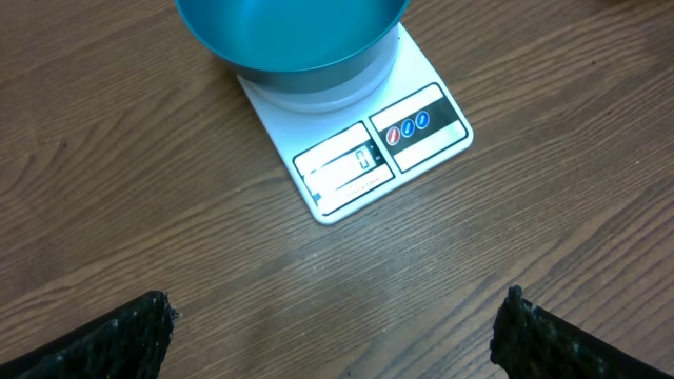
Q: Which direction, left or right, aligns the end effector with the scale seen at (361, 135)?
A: Right
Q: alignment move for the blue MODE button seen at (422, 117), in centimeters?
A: 7.1 cm to the right, then 0.1 cm up
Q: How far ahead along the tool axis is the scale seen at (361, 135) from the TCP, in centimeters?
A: Around 20.4 cm
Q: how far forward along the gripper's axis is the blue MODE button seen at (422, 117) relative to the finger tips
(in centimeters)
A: Around 21.4 cm
